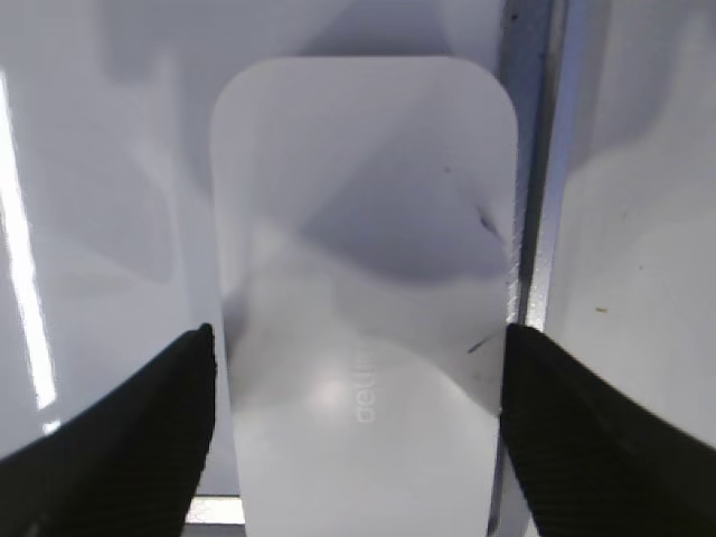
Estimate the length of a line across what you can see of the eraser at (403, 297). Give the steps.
Real size ≈ 6.0 cm
Endpoints: (223, 297), (508, 297)
Size in pixels = 508 − 223 = 285 px
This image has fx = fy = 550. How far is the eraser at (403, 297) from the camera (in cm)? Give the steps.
Distance from the camera = focal length × real size / size in pixels = 550 × 6.0 / 285 = 11.6 cm
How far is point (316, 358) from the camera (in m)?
0.120
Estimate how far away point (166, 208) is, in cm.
14.4
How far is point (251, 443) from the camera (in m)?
0.128
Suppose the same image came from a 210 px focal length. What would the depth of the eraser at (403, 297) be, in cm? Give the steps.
Distance from the camera = focal length × real size / size in pixels = 210 × 6.0 / 285 = 4.4 cm
